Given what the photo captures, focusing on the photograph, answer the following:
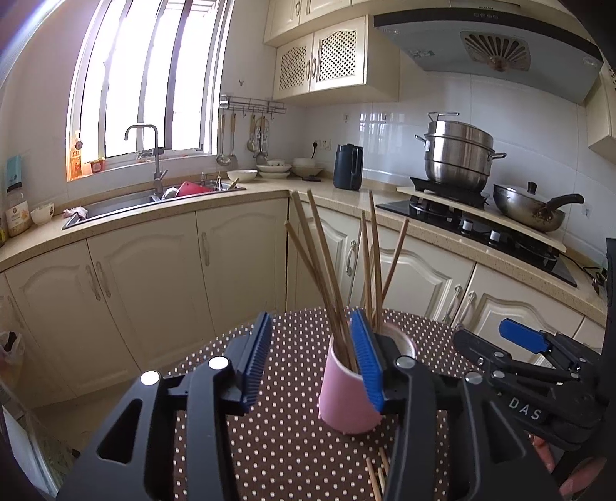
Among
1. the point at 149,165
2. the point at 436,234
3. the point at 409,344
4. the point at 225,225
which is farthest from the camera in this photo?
the point at 149,165

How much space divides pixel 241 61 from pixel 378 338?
1684 mm

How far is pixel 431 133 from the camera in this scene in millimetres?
708

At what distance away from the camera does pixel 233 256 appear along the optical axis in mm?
967

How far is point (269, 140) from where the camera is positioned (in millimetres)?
1457

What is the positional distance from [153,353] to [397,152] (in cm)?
161.5

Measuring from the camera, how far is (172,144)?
3.687ft

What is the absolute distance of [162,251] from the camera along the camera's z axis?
734 millimetres

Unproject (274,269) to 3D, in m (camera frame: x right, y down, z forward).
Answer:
(-0.174, 0.056, 1.158)

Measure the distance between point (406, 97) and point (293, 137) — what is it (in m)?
0.86

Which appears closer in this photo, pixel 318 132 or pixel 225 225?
pixel 225 225

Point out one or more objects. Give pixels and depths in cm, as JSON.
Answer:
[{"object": "table", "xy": [270, 443], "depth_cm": 19.3}]

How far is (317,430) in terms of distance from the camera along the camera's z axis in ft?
0.70

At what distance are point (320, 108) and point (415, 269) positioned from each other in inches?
53.63

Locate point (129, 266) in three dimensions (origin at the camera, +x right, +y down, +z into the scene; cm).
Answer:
(-63.5, 3.2, 65.2)

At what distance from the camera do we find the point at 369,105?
3.927 feet

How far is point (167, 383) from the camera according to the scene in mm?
69

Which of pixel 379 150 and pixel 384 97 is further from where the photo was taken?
pixel 379 150
